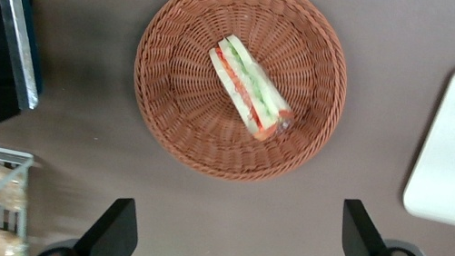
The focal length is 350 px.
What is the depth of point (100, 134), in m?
0.569
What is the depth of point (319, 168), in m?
0.581
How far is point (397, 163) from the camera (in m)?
0.576
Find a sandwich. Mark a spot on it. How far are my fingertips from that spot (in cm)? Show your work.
Where the fingertips would meet: pixel (242, 203), depth ≈ 16.3 cm
Sandwich: pixel (267, 115), depth ≈ 42.5 cm
Forward = object depth - fingertip depth = 42.5 - 16.3 = 26.2 cm
Right of the fingertips ≈ 1.1 cm
Down from the fingertips ≈ -2.3 cm
Total distance = √(forward² + right² + down²) = √(26.2² + 1.1² + (-2.3)²) = 26.3 cm
